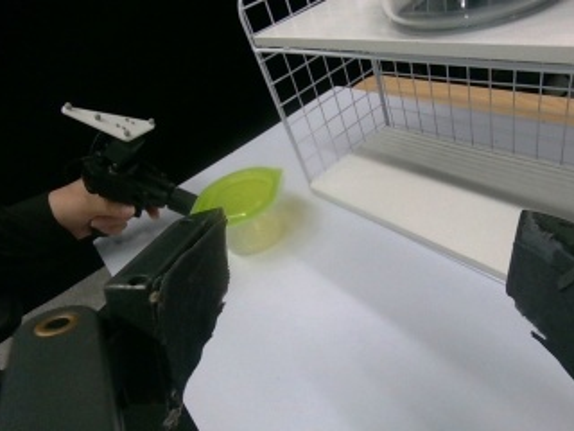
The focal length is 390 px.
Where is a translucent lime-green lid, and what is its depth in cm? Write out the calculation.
Location: (241, 193)
Edge pixels: (192, 212), (281, 182)
Size in pixels = √((281 − 192)² + (212 − 182)²) = 94 px
Physical size ≈ 10.8 cm
Depth = focal length × physical size / size in pixels = 390 × 10.8 / 94 = 44.8 cm
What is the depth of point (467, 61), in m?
0.234
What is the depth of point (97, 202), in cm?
47.3
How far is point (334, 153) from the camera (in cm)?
56.6
